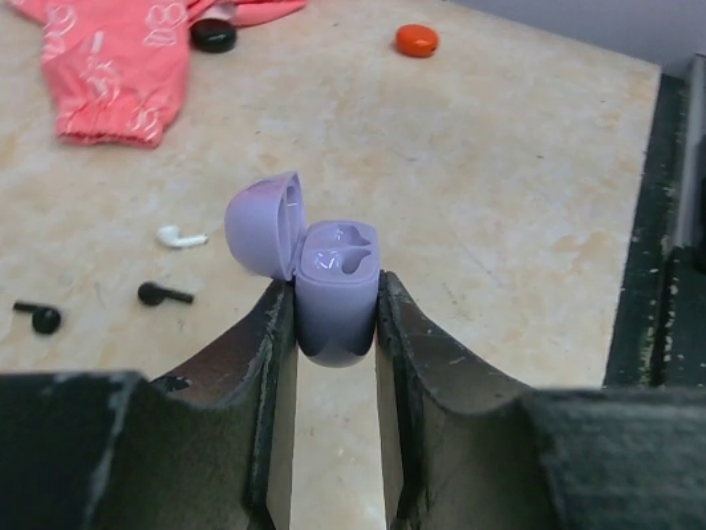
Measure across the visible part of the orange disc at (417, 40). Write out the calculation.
Physical size ≈ 4.6 cm
Edge pixels: (396, 40), (438, 40)
Size in pixels = 438 - 396 = 42 px
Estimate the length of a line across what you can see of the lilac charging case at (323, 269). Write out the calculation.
Physical size ≈ 4.6 cm
Edge pixels: (259, 181), (372, 336)
Size in pixels = sqrt((372 - 259)^2 + (336 - 181)^2) = 192 px
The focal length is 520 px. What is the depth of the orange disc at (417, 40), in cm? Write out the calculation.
Depth = focal length * physical size / size in pixels = 520 * 4.6 / 42 = 57.0 cm
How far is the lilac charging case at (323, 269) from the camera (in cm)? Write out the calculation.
Depth = focal length * physical size / size in pixels = 520 * 4.6 / 192 = 12.5 cm
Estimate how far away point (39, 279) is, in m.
0.32
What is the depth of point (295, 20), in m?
0.61
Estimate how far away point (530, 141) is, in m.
0.47
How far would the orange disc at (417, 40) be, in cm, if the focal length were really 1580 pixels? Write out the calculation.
Depth = focal length * physical size / size in pixels = 1580 * 4.6 / 42 = 173.0 cm
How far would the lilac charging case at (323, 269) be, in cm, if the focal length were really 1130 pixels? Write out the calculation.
Depth = focal length * physical size / size in pixels = 1130 * 4.6 / 192 = 27.1 cm
